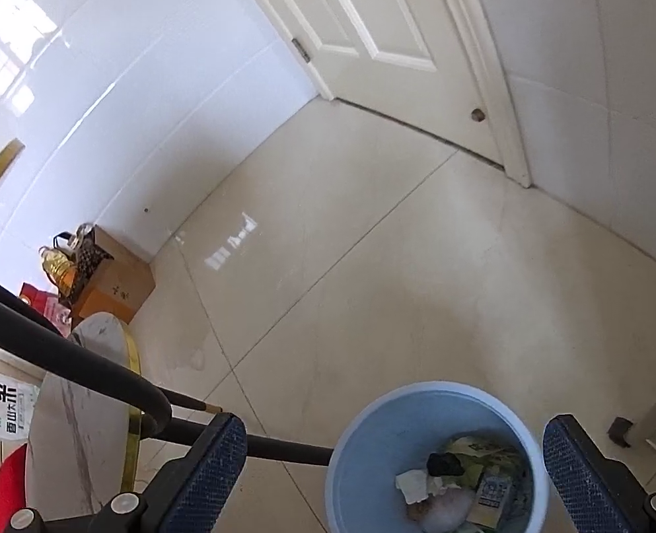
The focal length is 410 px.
depth of the point at (324,443): 0.78 m.
which nearer the point at (287,277) or the point at (263,164): The point at (287,277).
which nearer the point at (376,228) or the point at (352,78): The point at (376,228).
dist the point at (352,78) to the point at (263,164): 0.45 m.
est. distance the point at (376,228) to the point at (324,443): 0.52 m.
